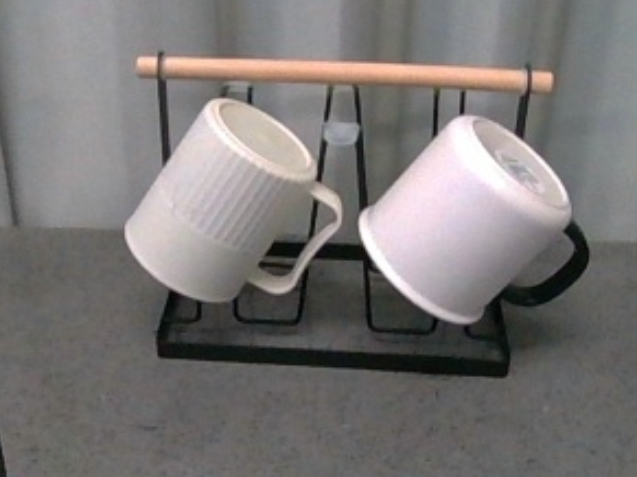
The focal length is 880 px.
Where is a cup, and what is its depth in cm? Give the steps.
Pixel: (235, 184)
Edge pixels: (186, 293), (293, 133)
Size in the image = sqrt((293 - 186)^2 + (293 - 133)^2) = 192 px
Physical size: about 11.3 cm
Depth = focal length * physical size / size in the image = 880 * 11.3 / 192 = 51.8 cm
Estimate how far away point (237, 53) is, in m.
0.656
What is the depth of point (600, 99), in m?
0.662
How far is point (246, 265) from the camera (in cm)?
51.4
